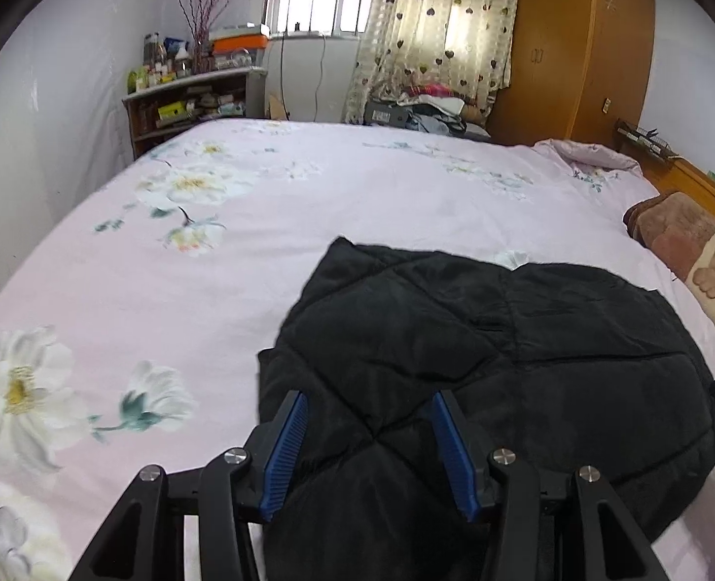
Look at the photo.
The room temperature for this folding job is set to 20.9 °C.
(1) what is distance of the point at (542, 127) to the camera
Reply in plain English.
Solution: I'd say 45.2 inches.
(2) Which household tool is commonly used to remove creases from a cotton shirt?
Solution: A clothes iron.
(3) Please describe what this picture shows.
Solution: A black padded garment lies on a bed with a pale pink floral cover, with a two-fingered gripper in the foreground and a shelf, a curtain and a wooden wardrobe in the background.
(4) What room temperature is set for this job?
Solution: The room temperature is set to 20.9 °C.
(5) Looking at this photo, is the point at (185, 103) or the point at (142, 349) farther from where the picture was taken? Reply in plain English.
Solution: The point at (185, 103), it's more distant.
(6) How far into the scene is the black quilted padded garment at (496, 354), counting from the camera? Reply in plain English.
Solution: 5.8 inches or so.
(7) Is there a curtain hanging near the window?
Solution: Yes, there is.
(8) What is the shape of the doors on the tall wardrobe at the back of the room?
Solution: The wardrobe doors are tall and rectangular.
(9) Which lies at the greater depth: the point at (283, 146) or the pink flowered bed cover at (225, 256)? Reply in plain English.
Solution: I think the point at (283, 146).
